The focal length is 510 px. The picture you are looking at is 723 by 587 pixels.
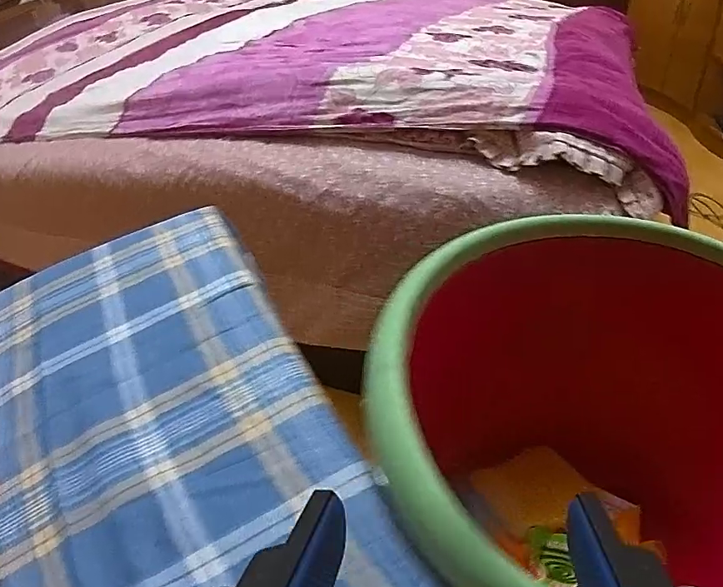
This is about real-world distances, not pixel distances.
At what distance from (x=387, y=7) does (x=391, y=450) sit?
155.9 cm

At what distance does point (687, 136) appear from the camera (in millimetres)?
2005

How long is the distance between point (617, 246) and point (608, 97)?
410mm

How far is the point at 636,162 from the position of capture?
0.522 metres

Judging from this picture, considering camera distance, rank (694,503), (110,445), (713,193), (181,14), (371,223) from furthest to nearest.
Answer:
(181,14) → (713,193) → (371,223) → (694,503) → (110,445)

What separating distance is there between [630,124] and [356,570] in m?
0.580

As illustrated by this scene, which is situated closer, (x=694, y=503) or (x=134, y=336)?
(x=134, y=336)

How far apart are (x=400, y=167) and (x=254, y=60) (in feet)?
1.517

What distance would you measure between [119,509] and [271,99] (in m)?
0.656

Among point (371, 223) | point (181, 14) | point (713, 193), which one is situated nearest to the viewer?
point (371, 223)

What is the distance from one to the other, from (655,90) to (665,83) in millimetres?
74

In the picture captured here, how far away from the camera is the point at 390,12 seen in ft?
4.422

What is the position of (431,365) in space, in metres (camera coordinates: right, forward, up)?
(0.034, 0.250, -0.036)

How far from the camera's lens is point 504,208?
1.869 ft

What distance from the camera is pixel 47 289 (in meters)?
0.315

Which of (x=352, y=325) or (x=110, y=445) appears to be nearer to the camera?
(x=110, y=445)

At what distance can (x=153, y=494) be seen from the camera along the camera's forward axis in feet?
0.629

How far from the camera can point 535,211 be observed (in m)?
0.559

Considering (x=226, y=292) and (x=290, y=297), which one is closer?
(x=226, y=292)

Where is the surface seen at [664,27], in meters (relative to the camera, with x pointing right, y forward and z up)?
(1.433, 2.035, 1.448)

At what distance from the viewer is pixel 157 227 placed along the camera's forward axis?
36.1 cm

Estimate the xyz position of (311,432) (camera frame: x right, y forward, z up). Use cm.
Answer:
(-2.3, 21.3, -5.8)

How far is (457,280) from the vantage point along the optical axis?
25.5 centimetres
